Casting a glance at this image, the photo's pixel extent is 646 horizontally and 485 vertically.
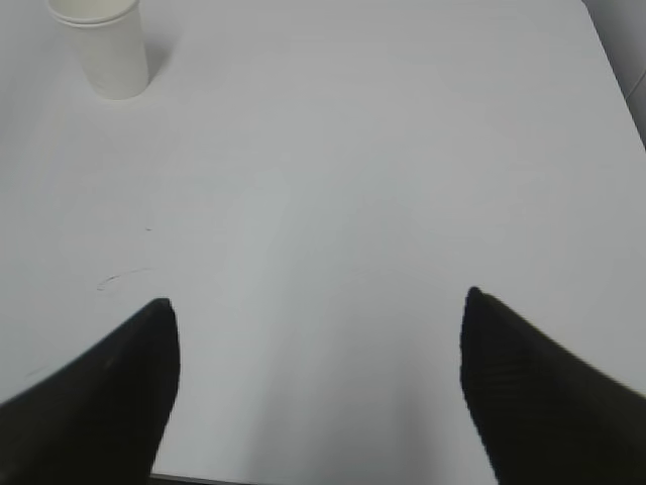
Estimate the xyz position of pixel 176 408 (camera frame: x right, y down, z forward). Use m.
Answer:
(-0.094, 0.116, 0.314)

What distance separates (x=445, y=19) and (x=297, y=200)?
32.5cm

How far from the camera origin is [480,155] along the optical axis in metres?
0.46

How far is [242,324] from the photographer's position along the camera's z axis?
349mm

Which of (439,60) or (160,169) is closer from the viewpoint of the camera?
(160,169)

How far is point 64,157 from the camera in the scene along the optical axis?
42.6cm

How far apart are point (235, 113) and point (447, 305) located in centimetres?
26.3

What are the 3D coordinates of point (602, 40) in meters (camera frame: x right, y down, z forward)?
(0.358, -0.237, 0.645)

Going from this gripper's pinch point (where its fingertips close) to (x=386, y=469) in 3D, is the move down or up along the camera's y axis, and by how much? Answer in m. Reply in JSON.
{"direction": "down", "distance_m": 0.122}

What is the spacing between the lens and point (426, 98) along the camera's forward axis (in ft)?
1.65

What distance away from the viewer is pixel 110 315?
34.6 cm

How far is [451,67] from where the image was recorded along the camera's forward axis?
1.757 ft

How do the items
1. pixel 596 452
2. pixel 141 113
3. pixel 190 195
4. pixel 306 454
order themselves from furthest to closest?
pixel 141 113 → pixel 190 195 → pixel 306 454 → pixel 596 452

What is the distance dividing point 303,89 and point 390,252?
20.5cm

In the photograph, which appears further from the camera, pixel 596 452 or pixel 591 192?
pixel 591 192

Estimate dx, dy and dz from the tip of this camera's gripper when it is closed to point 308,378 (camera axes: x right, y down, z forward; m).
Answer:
(-0.010, 0.077, 0.209)

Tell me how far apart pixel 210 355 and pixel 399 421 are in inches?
5.17

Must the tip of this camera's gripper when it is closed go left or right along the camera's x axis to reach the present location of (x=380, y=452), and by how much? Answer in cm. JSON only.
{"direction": "right", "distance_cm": 3.5}

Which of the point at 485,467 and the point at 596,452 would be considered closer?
the point at 596,452

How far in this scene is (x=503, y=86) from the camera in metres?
0.52

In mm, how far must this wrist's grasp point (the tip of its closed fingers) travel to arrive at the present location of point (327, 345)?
231

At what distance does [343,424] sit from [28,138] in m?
0.36

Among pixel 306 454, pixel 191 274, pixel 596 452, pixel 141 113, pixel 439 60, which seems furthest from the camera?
pixel 439 60

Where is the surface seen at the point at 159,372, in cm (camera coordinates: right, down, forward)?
(-3.6, 3.2, 10.7)

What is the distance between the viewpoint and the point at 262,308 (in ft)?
1.17

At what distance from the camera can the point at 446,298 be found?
371 mm

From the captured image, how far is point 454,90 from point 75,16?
1.191 feet
